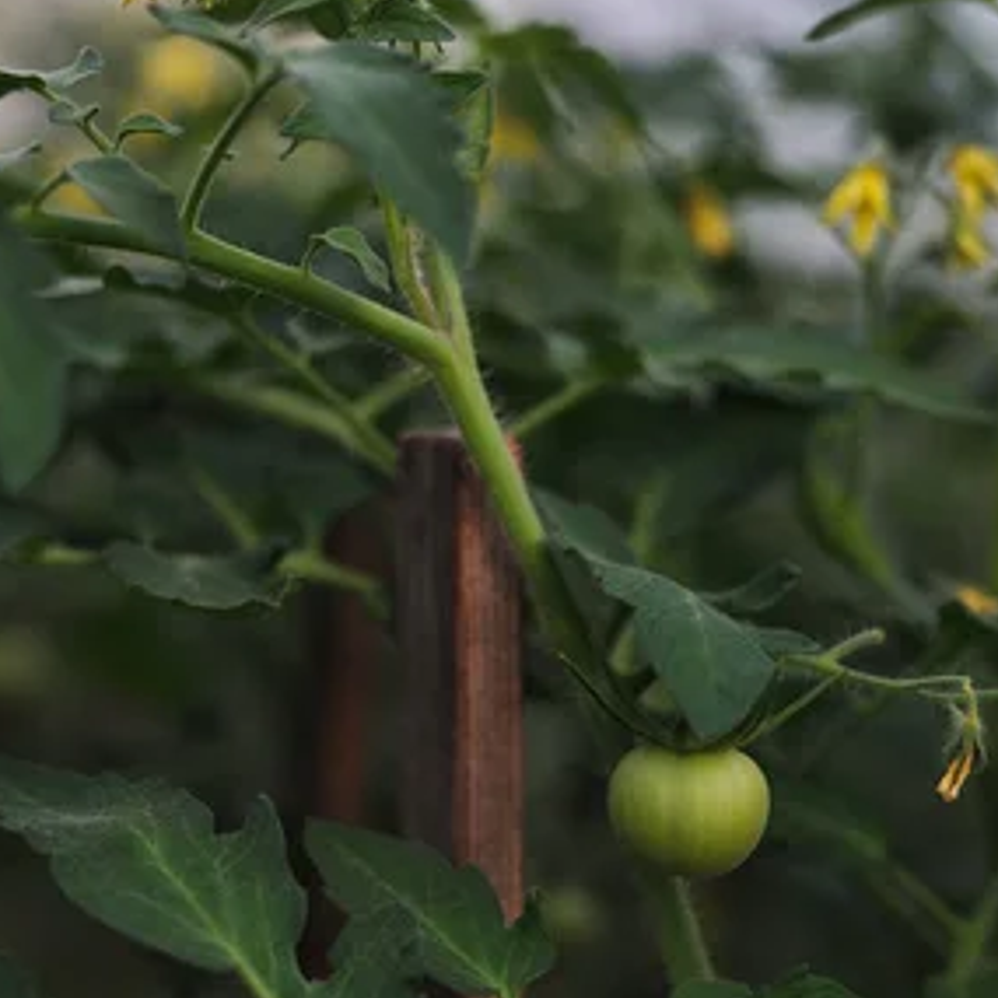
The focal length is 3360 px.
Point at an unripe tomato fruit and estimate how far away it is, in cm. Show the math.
Pixel: (691, 810)
Edges: (614, 796), (765, 821)
Size in the image = sqrt((765 - 614)^2 + (821 - 796)^2) = 153 px
Actual size ≈ 3.4 cm
Depth = focal length * actual size / size in the image = 3360 * 3.4 / 153 = 74.7 cm
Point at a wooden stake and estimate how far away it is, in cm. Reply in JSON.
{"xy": [460, 761], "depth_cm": 82.0}
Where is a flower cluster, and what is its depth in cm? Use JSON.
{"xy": [964, 204], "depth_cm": 97.7}
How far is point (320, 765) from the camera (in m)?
1.09
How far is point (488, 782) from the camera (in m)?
0.82
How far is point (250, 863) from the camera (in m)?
0.74
